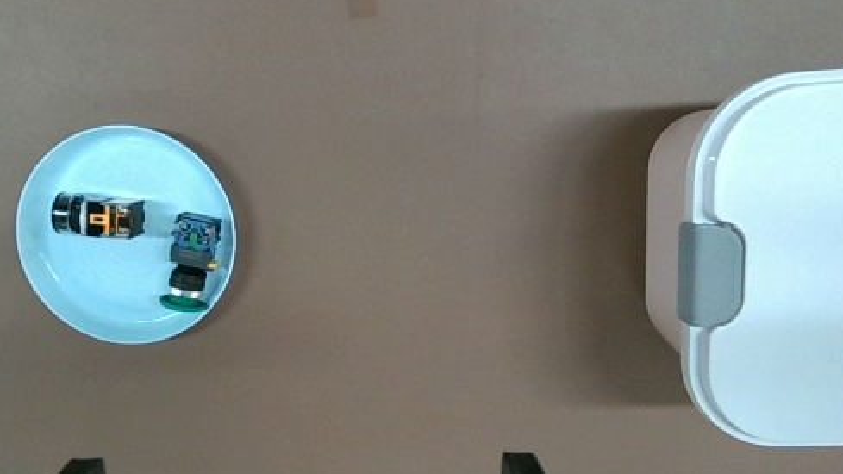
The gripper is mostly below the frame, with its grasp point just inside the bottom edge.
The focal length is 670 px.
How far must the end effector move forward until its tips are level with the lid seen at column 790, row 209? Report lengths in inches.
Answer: Around 9.3 in.
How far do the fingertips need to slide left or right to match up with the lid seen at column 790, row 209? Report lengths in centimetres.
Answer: 27.3 cm right.
